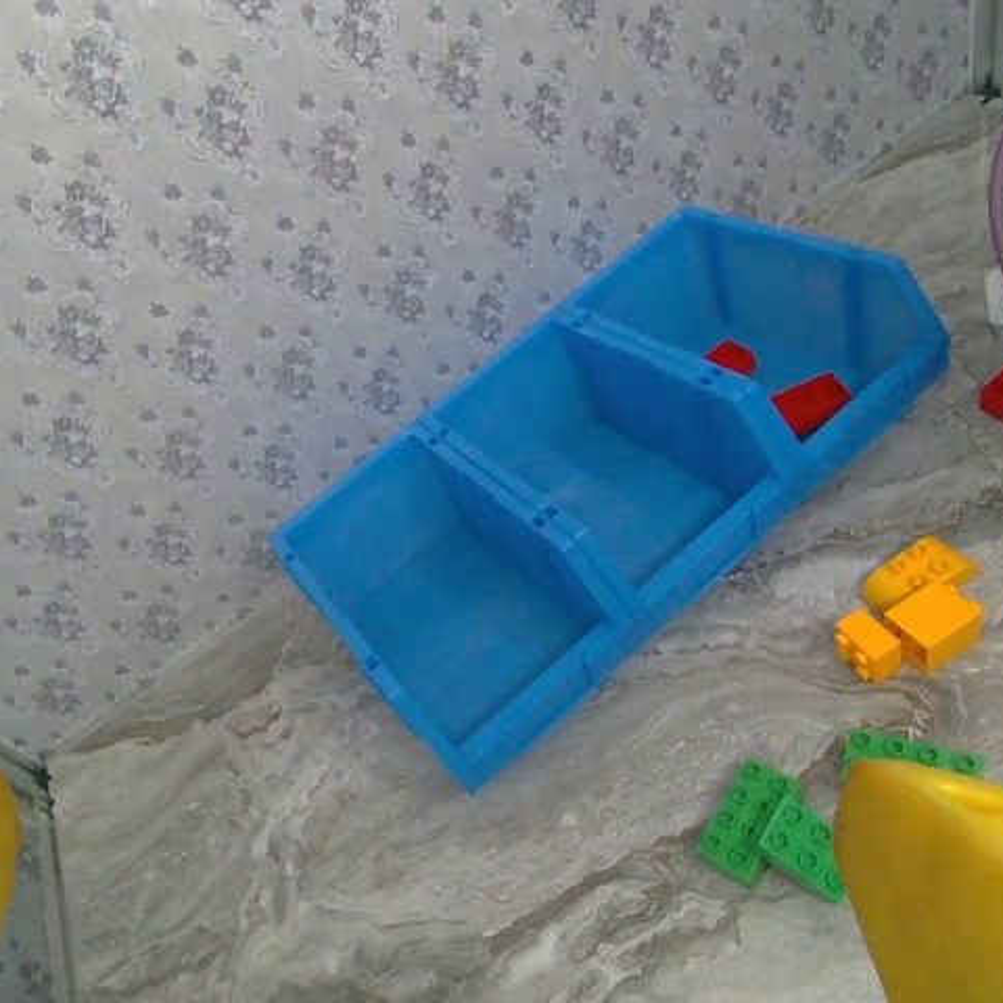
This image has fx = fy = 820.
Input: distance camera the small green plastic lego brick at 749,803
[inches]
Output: approx. 18.1 inches
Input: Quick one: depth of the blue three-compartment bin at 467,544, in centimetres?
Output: approx. 70.4 centimetres
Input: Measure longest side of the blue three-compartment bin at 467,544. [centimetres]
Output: approx. 45.8 centimetres
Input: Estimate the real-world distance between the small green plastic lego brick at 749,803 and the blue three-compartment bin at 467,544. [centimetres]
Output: approx. 31.3 centimetres
